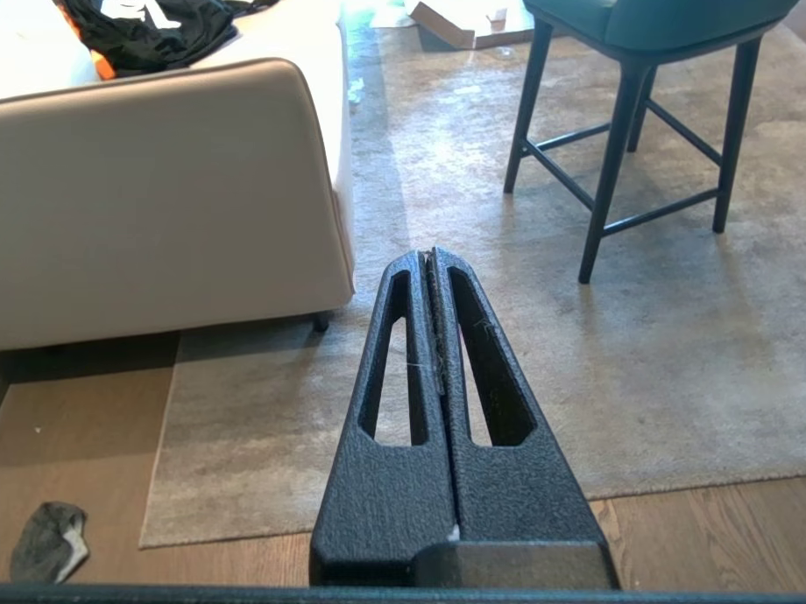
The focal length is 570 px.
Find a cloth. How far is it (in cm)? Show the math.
Pixel: (47, 540)
Opposite edges: (18, 541), (88, 544)
Span in pixels = √((88 − 18)² + (544 − 541)²) = 70 px
Physical span ≈ 12.9 cm
Distance = focal length × physical span / span in pixels = 570 × 12.9 / 70 = 105.0 cm
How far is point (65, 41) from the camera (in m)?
1.145
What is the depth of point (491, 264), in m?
1.375
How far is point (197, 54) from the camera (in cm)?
134.2
